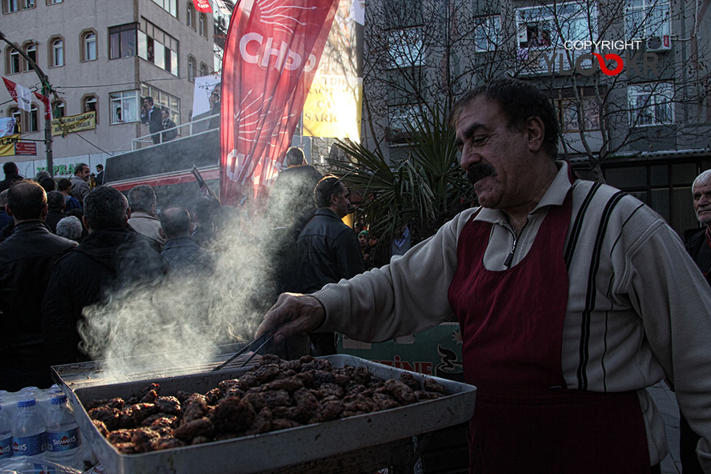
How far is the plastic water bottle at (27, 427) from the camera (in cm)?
192.4
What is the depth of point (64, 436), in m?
1.990
